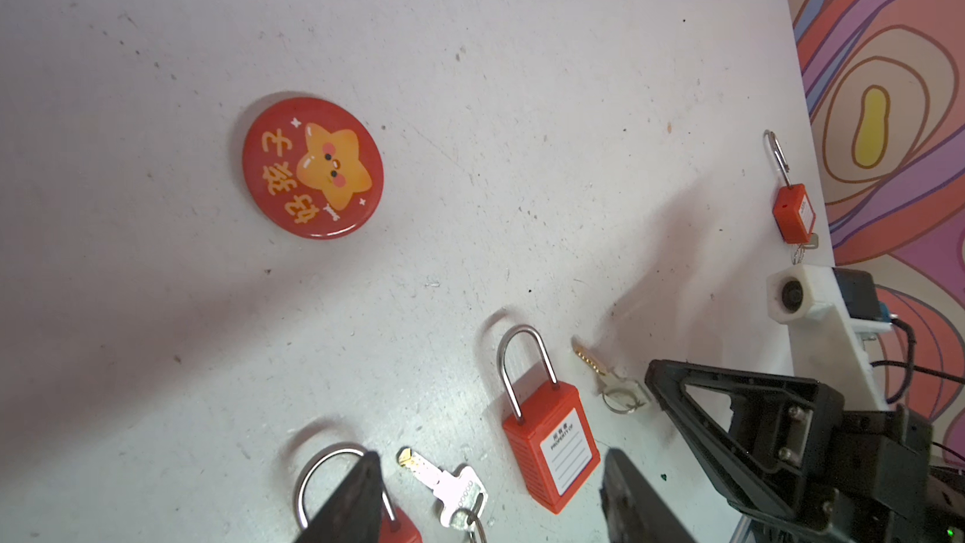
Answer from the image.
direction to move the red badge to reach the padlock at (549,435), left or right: right
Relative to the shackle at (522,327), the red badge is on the left in the image.
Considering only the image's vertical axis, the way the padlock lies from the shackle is down.
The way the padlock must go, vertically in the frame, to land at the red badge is up.
